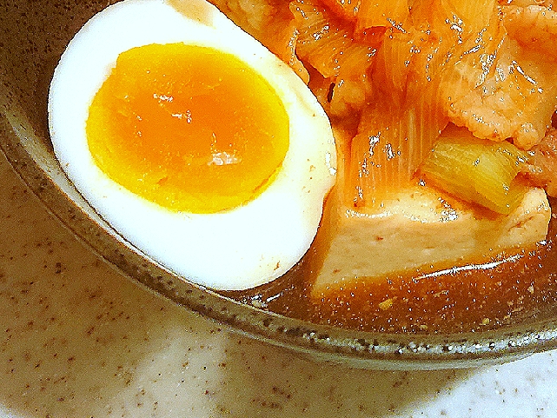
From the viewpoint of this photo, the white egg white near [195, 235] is 8.5 in away.
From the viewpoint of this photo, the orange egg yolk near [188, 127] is 8.7 in away.
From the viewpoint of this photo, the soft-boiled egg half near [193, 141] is 8.7 in away.
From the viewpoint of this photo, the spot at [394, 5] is 9.3 in away.
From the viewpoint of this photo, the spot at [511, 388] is 9.1 in away.
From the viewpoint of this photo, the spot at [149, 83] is 8.9 in away.
